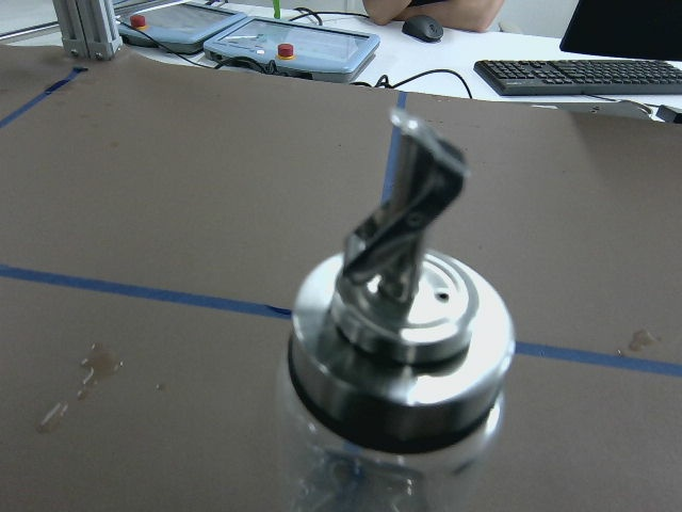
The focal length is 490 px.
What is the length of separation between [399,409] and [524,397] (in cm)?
21.7

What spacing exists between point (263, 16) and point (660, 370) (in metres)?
1.080

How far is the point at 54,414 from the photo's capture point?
0.266m

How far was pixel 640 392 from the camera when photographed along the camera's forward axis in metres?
0.303

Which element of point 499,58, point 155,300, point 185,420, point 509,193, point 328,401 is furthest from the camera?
point 499,58

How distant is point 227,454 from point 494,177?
35.9cm

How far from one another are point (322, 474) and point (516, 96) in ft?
2.935

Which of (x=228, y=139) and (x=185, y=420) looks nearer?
(x=185, y=420)

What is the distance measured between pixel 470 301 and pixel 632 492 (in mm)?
217

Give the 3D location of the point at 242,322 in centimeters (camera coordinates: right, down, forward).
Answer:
(-6.6, 4.5, 32.4)

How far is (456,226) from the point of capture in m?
0.420

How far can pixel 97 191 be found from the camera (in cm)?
42.4

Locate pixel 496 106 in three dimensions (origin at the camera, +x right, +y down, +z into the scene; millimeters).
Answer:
(192, -185, 617)

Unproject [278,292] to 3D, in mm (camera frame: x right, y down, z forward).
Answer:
(-45, 27, 347)

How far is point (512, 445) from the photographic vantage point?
10.66 inches

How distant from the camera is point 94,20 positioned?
59.5 centimetres

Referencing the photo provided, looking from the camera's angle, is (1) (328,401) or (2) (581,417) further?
(2) (581,417)

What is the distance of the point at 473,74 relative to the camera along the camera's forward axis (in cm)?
96.8

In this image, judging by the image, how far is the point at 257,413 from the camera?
275 mm

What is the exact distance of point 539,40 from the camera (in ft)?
3.848

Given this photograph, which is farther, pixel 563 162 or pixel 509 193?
pixel 563 162

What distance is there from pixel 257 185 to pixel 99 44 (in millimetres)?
343

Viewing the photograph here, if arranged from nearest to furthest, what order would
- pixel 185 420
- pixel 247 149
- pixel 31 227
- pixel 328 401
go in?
pixel 328 401 → pixel 185 420 → pixel 31 227 → pixel 247 149
